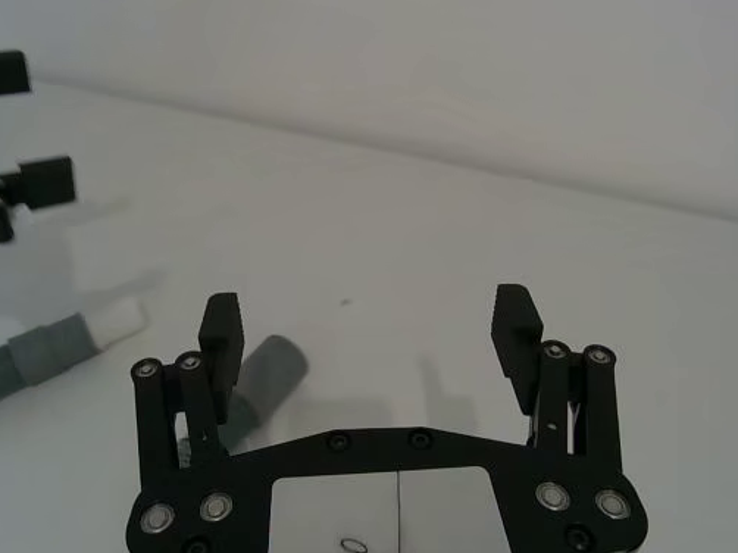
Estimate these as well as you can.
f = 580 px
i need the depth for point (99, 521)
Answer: About 25.2 cm.
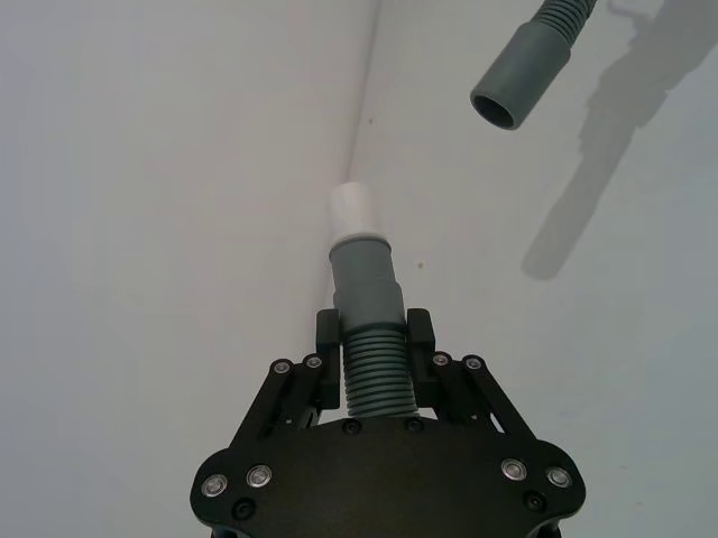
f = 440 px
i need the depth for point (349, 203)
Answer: About 16.2 cm.
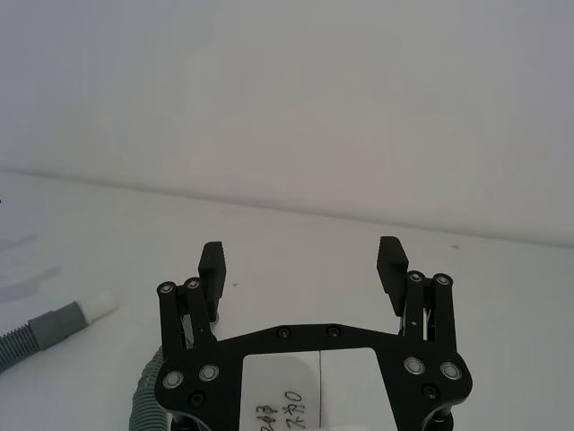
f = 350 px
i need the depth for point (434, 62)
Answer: About 38.6 cm.
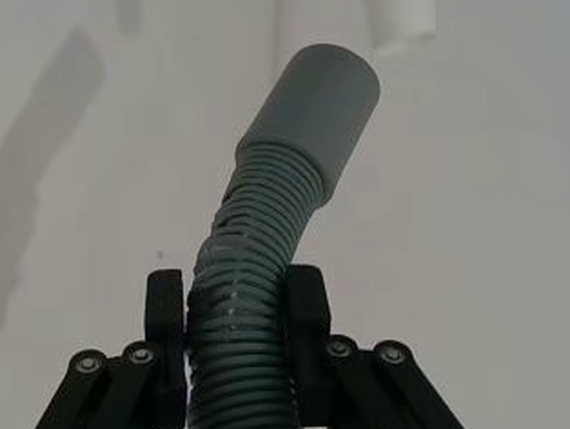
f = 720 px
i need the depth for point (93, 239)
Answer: About 26.3 cm.
